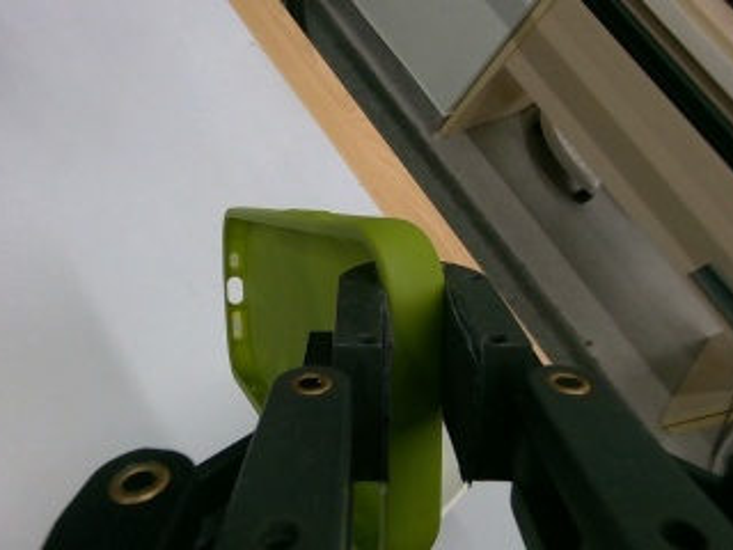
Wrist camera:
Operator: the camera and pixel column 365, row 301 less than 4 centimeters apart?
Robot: no
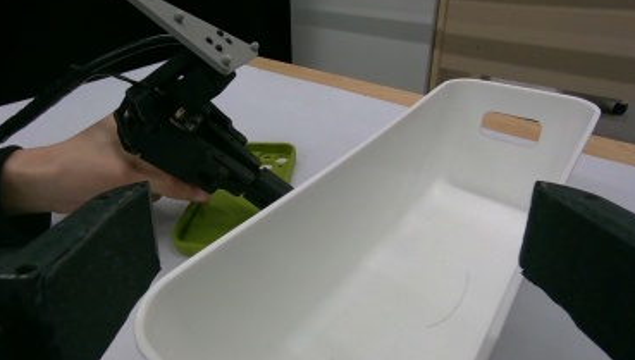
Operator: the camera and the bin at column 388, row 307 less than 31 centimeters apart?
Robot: yes
